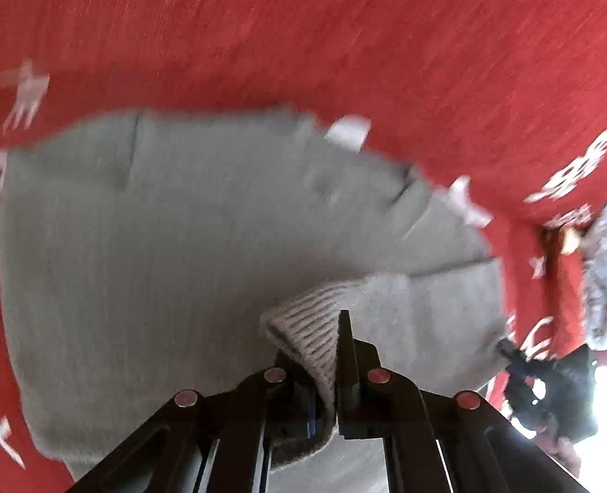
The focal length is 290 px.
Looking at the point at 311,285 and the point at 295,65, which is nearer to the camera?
the point at 295,65

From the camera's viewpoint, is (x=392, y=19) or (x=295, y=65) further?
(x=295, y=65)

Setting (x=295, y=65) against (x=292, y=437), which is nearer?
(x=292, y=437)

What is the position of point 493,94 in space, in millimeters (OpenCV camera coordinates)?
(128, -105, 143)

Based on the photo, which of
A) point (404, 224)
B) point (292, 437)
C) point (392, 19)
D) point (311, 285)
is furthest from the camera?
point (404, 224)

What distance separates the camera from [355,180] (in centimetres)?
22.7

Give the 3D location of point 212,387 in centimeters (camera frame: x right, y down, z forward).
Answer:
(-5.3, 7.9, 14.2)

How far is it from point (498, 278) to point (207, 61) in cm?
37.4

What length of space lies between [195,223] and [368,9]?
0.144 metres

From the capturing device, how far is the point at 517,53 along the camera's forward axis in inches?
4.16

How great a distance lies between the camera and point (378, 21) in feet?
0.332

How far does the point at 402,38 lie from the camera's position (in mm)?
111

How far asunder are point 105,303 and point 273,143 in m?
0.148

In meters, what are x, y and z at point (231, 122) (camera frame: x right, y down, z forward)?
(-0.050, -0.083, 0.176)

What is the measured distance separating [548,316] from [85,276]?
85.1cm

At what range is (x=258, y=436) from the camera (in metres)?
0.057

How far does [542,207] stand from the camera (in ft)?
1.258

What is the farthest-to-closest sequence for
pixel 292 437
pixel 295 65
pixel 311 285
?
pixel 311 285, pixel 295 65, pixel 292 437

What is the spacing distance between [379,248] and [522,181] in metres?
0.234

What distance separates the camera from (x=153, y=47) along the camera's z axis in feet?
0.338

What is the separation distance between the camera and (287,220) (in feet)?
0.615

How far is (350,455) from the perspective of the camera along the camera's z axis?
169 mm

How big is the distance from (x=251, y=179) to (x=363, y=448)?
21.2 cm
